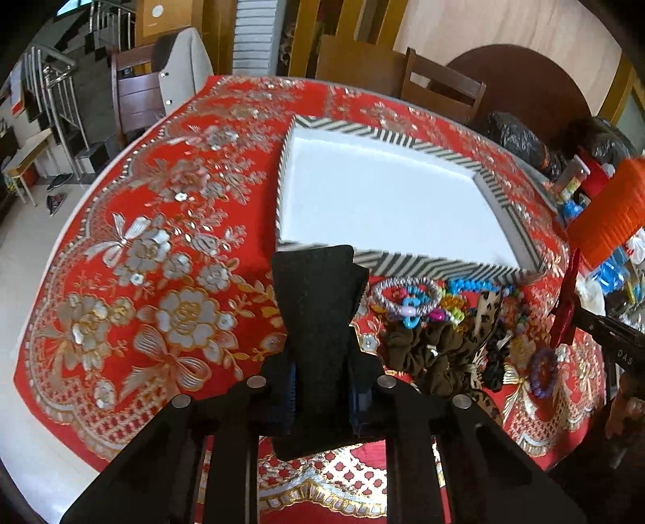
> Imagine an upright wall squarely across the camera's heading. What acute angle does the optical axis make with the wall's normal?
55 deg
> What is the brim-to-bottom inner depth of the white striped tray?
3.4 centimetres
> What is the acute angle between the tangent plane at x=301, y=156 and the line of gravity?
87 deg
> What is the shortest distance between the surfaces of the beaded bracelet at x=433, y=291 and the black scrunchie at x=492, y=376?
5.6 centimetres
